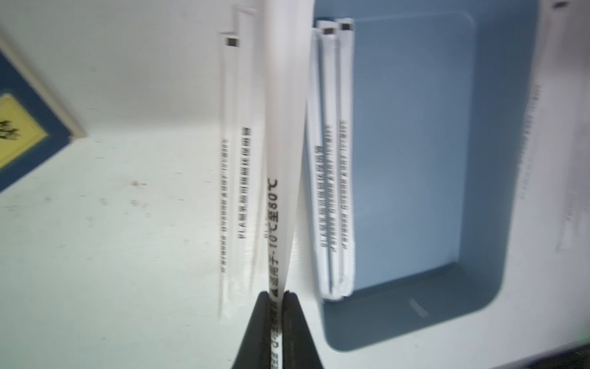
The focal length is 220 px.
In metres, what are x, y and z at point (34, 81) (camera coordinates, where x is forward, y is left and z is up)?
(0.134, 0.170, 0.063)

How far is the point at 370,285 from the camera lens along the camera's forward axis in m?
0.243

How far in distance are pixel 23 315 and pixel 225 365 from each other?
0.177 metres

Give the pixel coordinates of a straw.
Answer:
[280, 153]

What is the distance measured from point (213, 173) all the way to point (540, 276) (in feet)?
1.375

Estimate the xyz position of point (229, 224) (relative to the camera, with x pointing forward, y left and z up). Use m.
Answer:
(0.194, 0.058, -0.033)

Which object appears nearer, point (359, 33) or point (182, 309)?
point (359, 33)

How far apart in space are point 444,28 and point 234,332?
0.325m

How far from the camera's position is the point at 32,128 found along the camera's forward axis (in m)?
0.136

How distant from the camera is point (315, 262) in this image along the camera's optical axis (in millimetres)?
224

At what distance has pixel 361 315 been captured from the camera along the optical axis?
23.0cm

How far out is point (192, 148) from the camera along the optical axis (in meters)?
0.172

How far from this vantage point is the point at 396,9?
0.580 feet

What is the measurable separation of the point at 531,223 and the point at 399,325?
204 mm

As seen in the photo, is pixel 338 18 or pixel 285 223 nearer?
pixel 285 223

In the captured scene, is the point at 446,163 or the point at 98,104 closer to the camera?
the point at 98,104

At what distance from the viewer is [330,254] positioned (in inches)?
8.75

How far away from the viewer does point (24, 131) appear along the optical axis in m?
0.136
